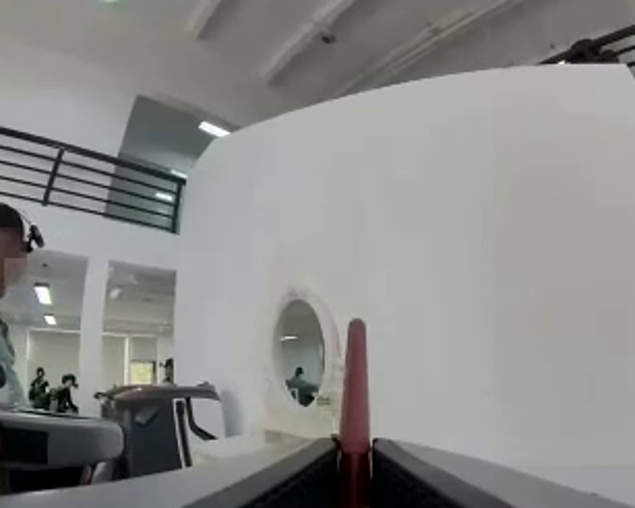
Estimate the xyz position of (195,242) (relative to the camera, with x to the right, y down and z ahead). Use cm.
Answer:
(-125.2, -13.2, 317.6)

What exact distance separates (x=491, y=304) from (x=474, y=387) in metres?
0.288

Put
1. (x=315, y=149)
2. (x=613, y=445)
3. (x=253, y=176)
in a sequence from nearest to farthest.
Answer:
1. (x=613, y=445)
2. (x=315, y=149)
3. (x=253, y=176)

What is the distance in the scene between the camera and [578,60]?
2103 mm

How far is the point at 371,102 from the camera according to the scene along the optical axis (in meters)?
1.620

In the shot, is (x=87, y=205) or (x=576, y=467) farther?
(x=87, y=205)

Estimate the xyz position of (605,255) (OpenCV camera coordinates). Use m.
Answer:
(0.827, -0.024, 0.686)

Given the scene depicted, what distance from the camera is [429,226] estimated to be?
1179 millimetres

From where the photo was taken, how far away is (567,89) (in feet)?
2.805

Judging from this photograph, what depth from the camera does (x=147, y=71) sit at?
4.341 m

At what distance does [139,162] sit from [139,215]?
1055 mm

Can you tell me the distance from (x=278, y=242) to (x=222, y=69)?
4660 millimetres

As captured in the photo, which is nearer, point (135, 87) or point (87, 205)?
point (87, 205)

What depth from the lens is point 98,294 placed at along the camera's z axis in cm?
294.4

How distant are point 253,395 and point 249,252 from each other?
97.9 centimetres

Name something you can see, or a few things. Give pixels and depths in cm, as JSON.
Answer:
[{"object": "thin pink-red stick", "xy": [356, 459], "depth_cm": 9.2}]

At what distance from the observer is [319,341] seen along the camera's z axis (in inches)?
61.34

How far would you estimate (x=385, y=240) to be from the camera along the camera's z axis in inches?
52.35
